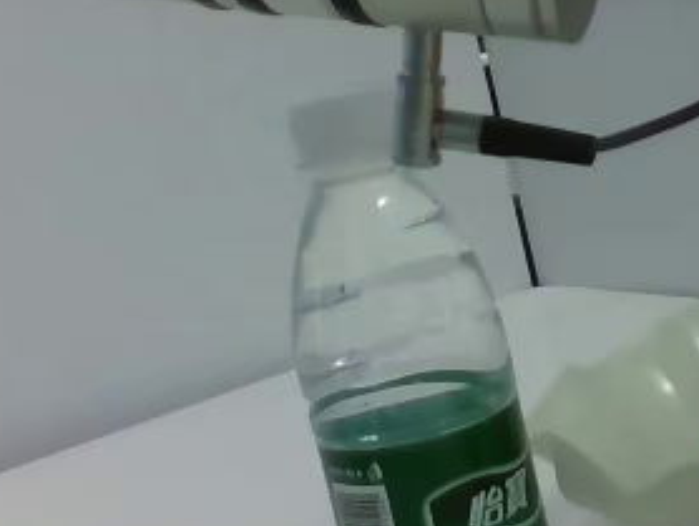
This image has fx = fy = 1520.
excess range of the point at [300, 76] relative to the pale-green wavy fruit plate located at [647, 383] (millimetres) ... 383
the point at [49, 471] depth from viewpoint (millimetres) ... 826
the point at [202, 280] distance to camera (millimetres) ... 914
Distance (the point at [561, 111], the pale-green wavy fruit plate located at [647, 383]) (millimetres) ... 399
real distance the point at [202, 280] to the point at [49, 471] (millimetres) ... 150
